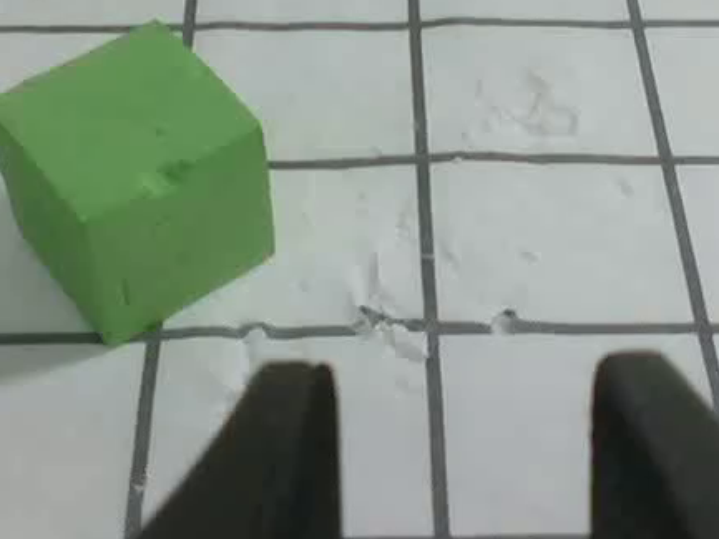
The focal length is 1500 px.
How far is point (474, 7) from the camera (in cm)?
32.0
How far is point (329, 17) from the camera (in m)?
0.32
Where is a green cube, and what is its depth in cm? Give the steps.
Location: (128, 138)
Edge pixels: (76, 58), (202, 294)
Span in pixels = √((202 - 76)² + (294 - 58)²) = 268 px
Physical span ≈ 4.6 cm
Depth = focal length · physical span / span in pixels = 1500 · 4.6 / 268 = 25.7 cm
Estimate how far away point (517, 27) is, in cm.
31.6
